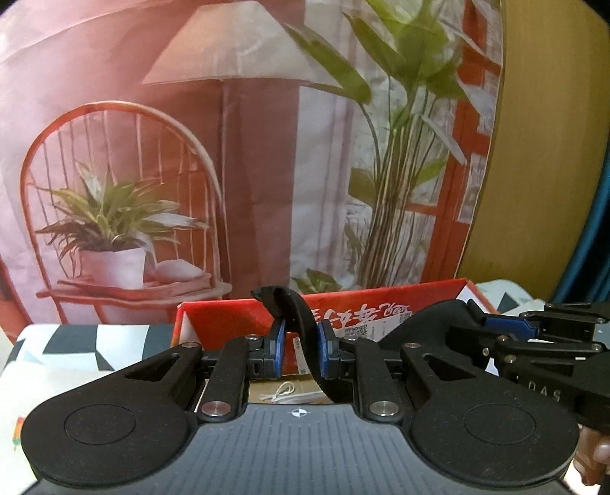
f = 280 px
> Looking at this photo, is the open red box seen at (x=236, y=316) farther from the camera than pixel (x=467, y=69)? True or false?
false
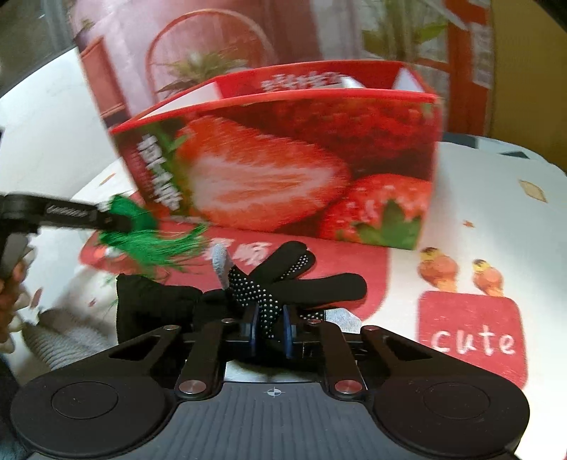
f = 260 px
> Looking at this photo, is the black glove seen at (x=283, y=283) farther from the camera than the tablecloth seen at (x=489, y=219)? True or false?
false
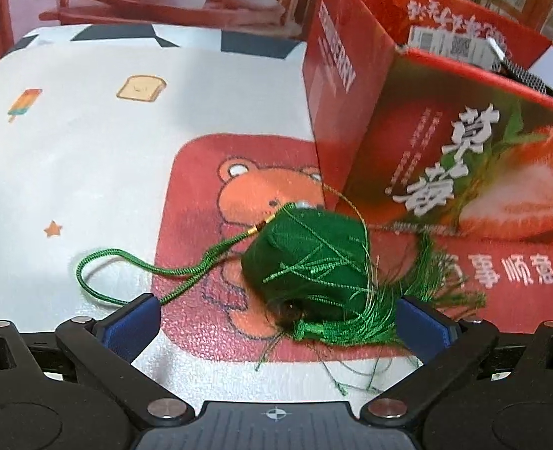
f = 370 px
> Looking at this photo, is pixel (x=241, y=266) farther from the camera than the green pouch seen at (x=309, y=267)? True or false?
true
